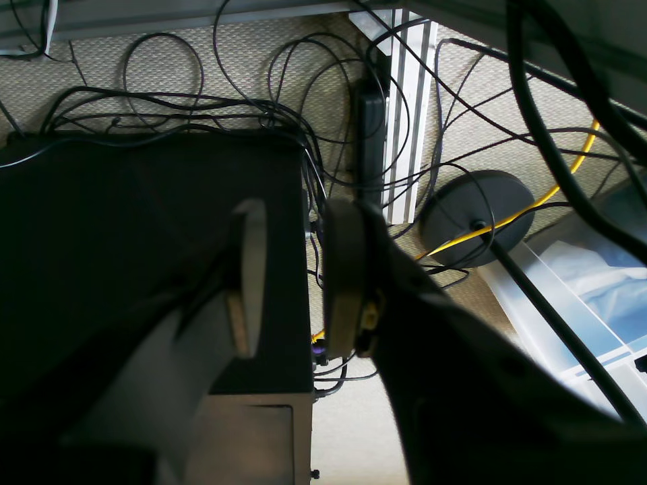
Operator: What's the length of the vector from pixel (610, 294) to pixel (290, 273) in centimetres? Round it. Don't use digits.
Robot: sixty-five centimetres
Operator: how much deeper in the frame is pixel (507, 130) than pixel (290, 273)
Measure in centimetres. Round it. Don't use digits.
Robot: thirty-two centimetres
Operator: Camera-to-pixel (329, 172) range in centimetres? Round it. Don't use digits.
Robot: sixty-six centimetres
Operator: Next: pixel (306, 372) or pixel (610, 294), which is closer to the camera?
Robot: pixel (306, 372)
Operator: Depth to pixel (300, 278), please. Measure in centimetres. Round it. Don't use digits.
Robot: thirty-two centimetres
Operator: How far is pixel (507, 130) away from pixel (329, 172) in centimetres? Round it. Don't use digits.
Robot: thirty-one centimetres
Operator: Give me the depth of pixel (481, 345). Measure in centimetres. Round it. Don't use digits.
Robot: six centimetres
